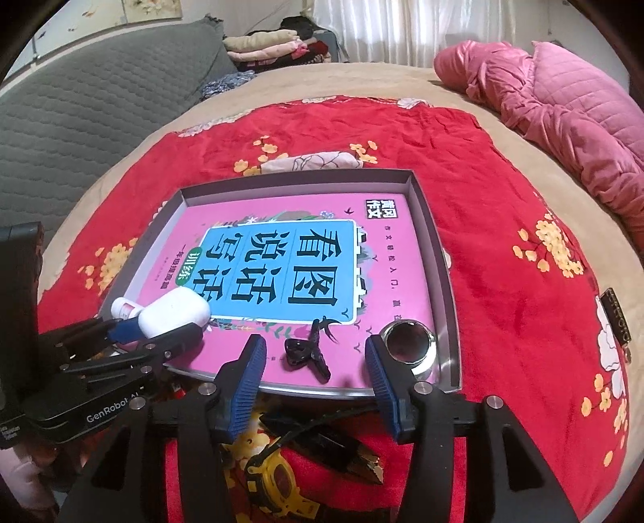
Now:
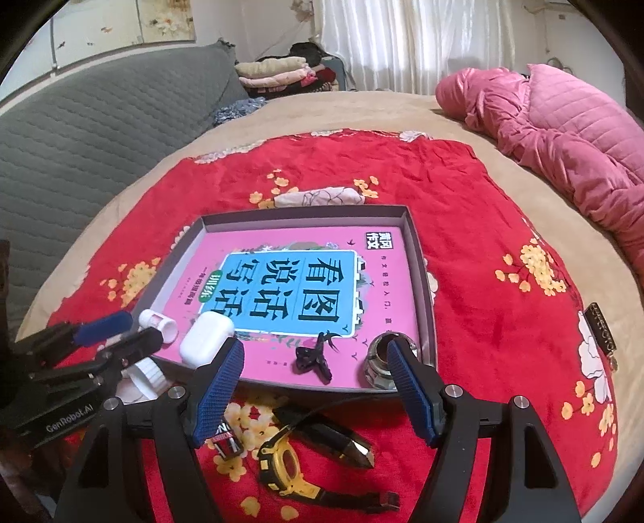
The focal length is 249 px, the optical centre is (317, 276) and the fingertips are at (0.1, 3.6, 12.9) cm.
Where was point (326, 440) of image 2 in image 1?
[326, 452]
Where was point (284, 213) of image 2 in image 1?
[272, 179]
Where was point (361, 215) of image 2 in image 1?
[360, 180]
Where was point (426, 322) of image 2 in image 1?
[443, 306]
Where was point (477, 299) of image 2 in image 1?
[496, 280]
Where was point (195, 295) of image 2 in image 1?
[172, 277]
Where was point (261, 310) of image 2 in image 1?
[245, 293]
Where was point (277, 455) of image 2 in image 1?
[267, 474]
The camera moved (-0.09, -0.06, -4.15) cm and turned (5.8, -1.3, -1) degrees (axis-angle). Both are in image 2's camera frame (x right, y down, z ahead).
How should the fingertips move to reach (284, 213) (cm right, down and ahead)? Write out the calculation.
Match in image 1: (272, 179)
Lens distortion: small
Without the rotation = (272, 179) rotated by (-5.8, 1.3, 1) degrees = (281, 207)
Disparity in y = 207 − 213 = -6 px, too small to triangulate
Depth ≈ 32.9 cm
Right of the camera ≈ -4.5 cm
Down from the camera ≈ -8.6 cm
Offset = (right, down, depth) − fingertips = (-4.5, -8.6, 32.9) − (0.1, 3.6, 12.9) = (-4.6, -12.2, 20.0) cm
Between the fingers? no
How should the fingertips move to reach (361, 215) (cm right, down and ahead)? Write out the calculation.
Match in image 1: (360, 180)
Lens distortion: small
Without the rotation = (360, 180) rotated by (-5.8, 1.3, 1) degrees = (366, 208)
Disparity in y = 208 − 215 = -7 px, too small to triangulate
Depth ≈ 31.2 cm
Right of the camera ≈ 5.8 cm
Down from the camera ≈ -7.9 cm
Offset = (right, down, depth) − fingertips = (5.8, -7.9, 31.2) − (0.1, 3.6, 12.9) = (5.7, -11.5, 18.3) cm
Between the fingers? no
